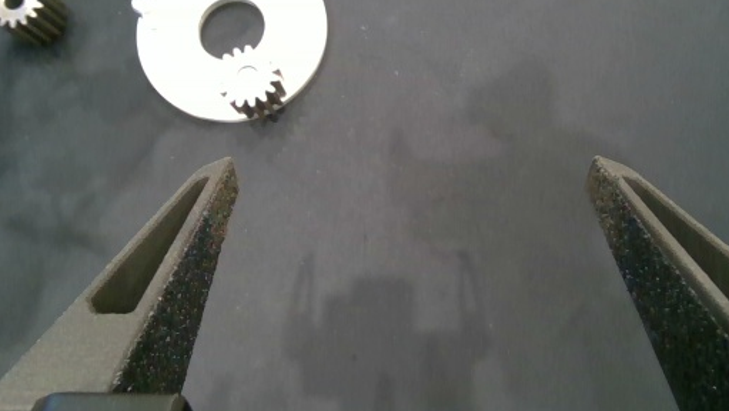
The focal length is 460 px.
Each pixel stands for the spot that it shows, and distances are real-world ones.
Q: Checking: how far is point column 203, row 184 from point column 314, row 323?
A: ~21.2 cm
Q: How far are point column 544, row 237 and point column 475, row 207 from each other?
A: ~4.9 cm
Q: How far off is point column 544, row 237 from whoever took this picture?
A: ~30.9 cm
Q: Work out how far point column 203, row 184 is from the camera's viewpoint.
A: ~11.2 cm
